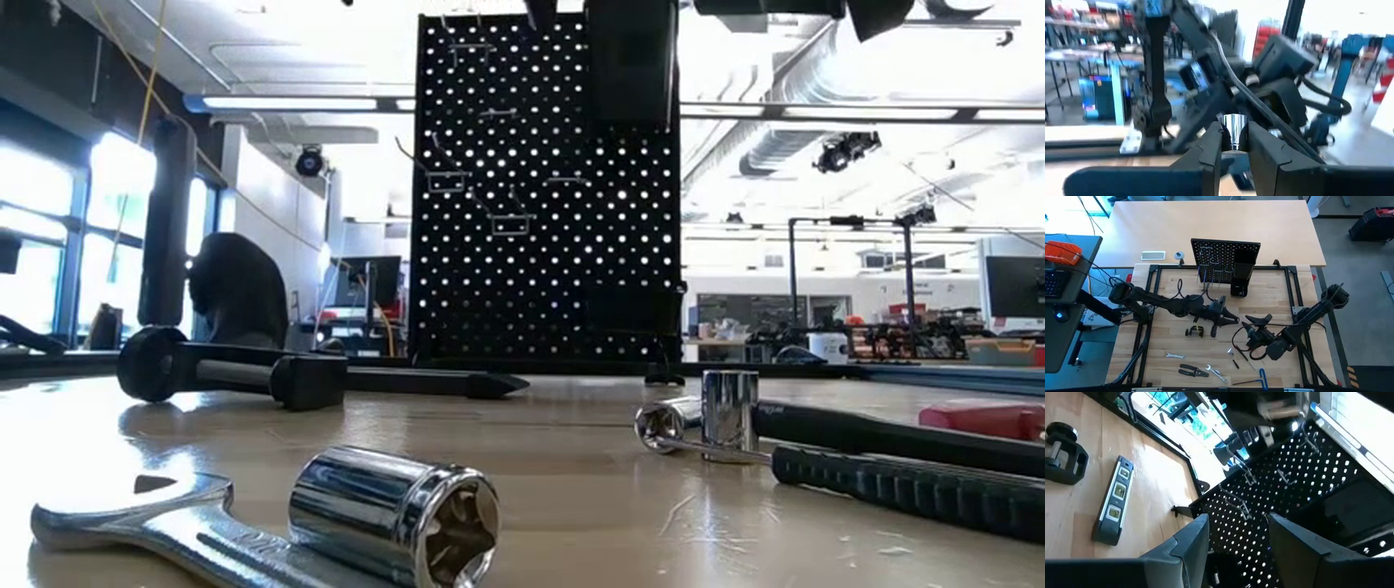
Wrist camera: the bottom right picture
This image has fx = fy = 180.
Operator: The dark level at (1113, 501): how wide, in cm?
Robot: 4.1 cm.
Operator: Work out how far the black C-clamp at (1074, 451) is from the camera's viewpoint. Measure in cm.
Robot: 30.2 cm.
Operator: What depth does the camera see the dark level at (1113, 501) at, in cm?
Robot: 32.9 cm.
